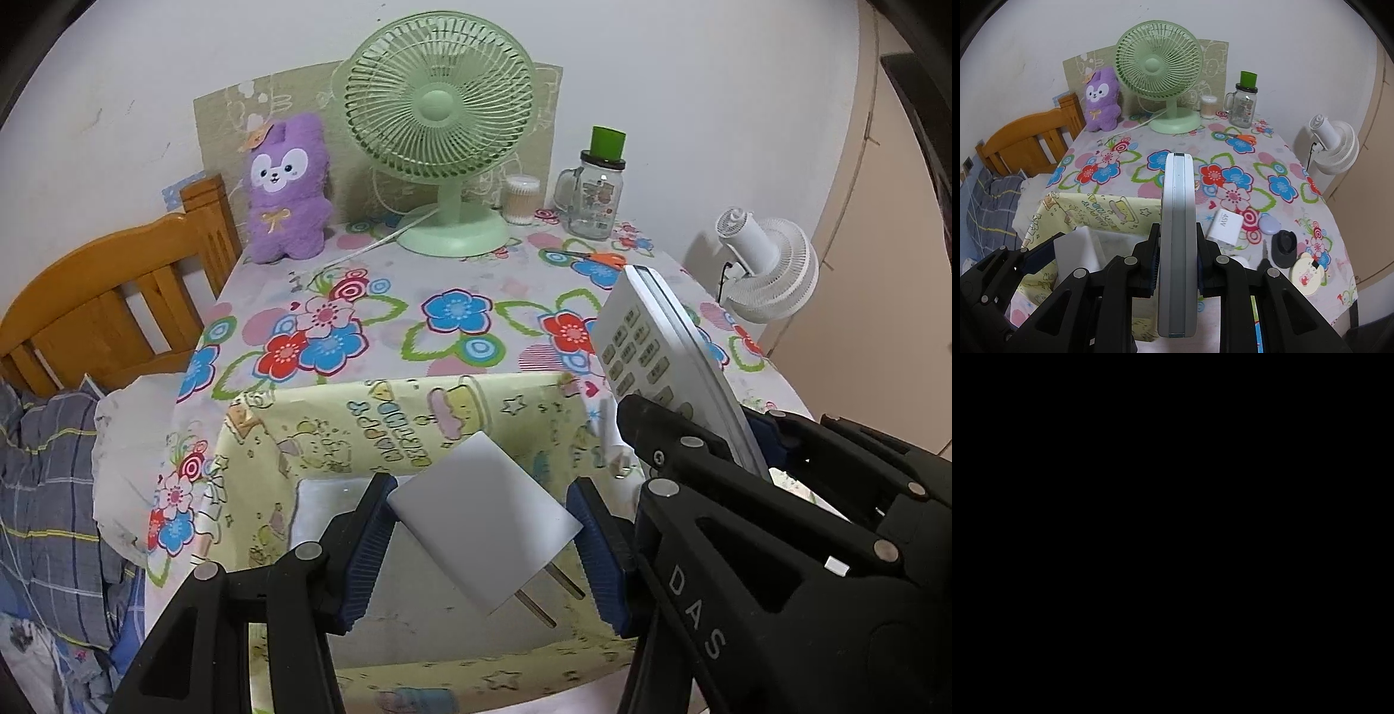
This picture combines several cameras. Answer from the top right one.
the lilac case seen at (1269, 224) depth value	0.258 metres.
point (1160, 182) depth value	0.343 metres.
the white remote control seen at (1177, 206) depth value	0.099 metres.
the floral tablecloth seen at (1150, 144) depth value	0.443 metres.
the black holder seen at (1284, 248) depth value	0.219 metres.
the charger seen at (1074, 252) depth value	0.104 metres.
